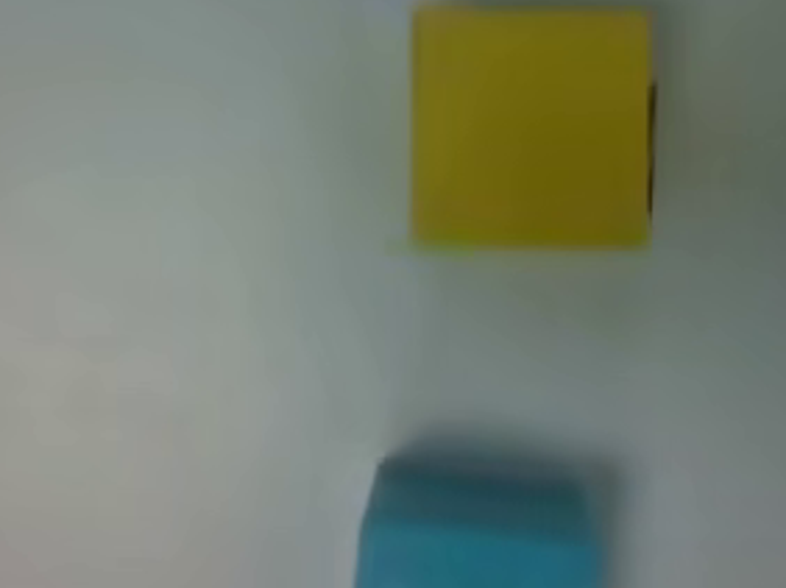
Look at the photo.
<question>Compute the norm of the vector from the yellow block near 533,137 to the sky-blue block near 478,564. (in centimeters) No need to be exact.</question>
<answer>7</answer>
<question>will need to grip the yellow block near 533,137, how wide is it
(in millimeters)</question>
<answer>39</answer>
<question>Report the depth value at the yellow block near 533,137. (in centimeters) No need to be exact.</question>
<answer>28</answer>
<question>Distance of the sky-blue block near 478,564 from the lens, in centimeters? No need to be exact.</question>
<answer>28</answer>
